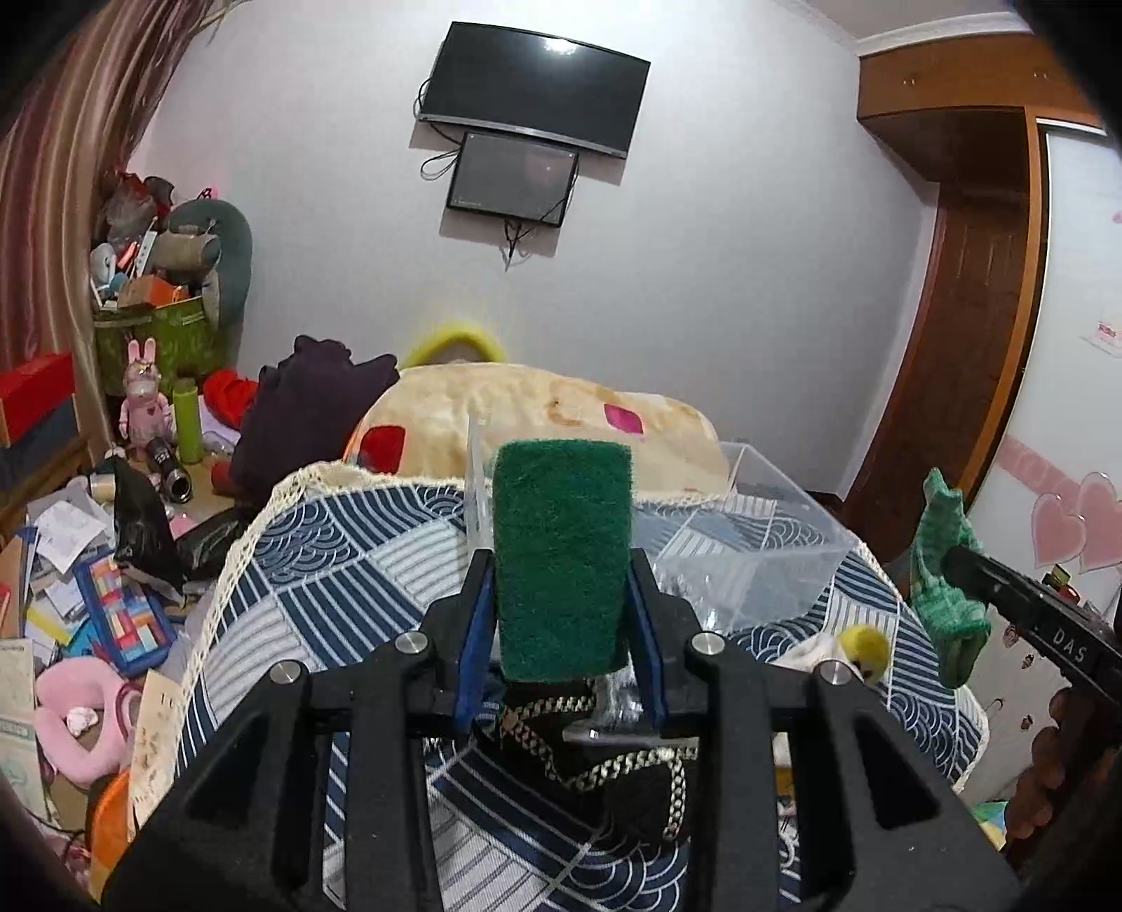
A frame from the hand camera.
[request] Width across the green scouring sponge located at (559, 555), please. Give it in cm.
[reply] It measures about 3 cm.
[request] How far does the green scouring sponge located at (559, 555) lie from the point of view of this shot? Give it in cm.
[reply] I'd estimate 10 cm.
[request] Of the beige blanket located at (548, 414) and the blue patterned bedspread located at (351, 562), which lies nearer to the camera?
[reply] The closer one is the blue patterned bedspread.
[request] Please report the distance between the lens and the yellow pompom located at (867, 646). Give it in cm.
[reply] Close to 20 cm.
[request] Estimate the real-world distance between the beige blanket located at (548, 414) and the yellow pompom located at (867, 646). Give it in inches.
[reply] Around 25 in.
